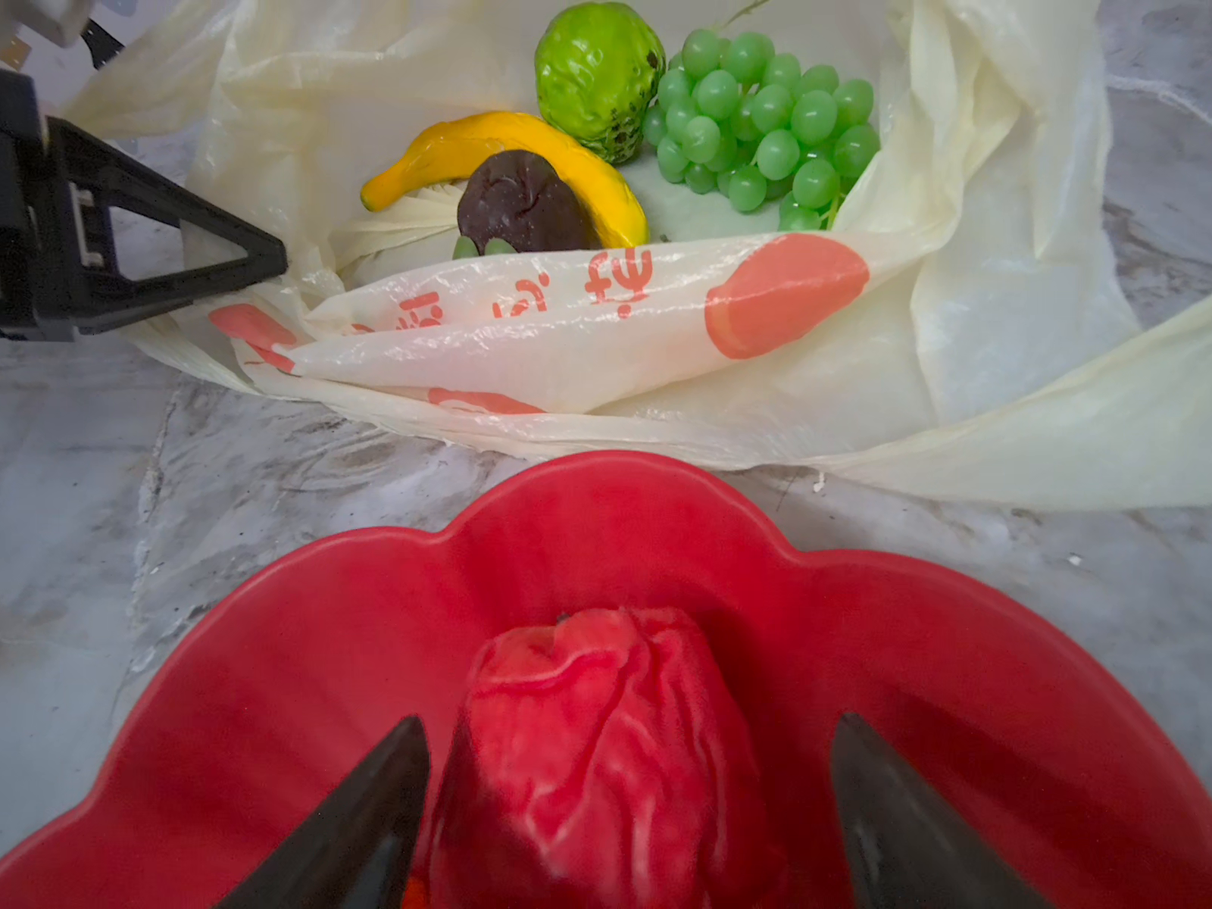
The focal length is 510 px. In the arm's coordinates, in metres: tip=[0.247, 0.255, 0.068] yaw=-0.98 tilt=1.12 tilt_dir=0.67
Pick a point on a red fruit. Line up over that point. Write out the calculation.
Red fruit: at (591, 693)
Going straight down, the gripper lands at: (634, 743)
Error right in the picture ≈ -0.006 m
Error up in the picture ≈ 0.005 m
Picture right, in the arm's axes = (cos(yaw), sin(yaw)) = (cos(-0.98), sin(-0.98)) = (0.557, -0.830)
Picture up, in the arm's axes = (-sin(yaw), cos(yaw)) = (0.830, 0.557)
Move = error right * picture right + error up * picture up = -0.006 * (0.557, -0.830) + 0.005 * (0.830, 0.557) = (0.001, 0.008) m
Goal = tip + move = (0.247, 0.255) + (0.001, 0.008) = (0.248, 0.263) m
Length of the move = sqrt(0.001^2 + 0.008^2) = 0.008 m
Lined up to begin with (within 0.02 m)? 0.008 < 0.02, so yes
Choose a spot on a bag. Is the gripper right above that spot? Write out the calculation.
Bag: at (976, 237)
Going straight down, the gripper lands at: (634, 743)
Error right in the picture ≈ 0.095 m
Error up in the picture ≈ 0.109 m
Picture right, in the arm's axes = (cos(yaw), sin(yaw)) = (cos(-0.98), sin(-0.98)) = (0.557, -0.830)
Picture up, in the arm's axes = (-sin(yaw), cos(yaw)) = (0.830, 0.557)
Move = error right * picture right + error up * picture up = 0.095 * (0.557, -0.830) + 0.109 * (0.830, 0.557) = (0.143, -0.018) m
Goal = tip + move = (0.247, 0.255) + (0.143, -0.018) = (0.390, 0.237) m
Length of the move = sqrt(0.143^2 + (-0.018)^2) = 0.144 m
Lined up (within 0.02 m)? 0.144 >= 0.02, so no
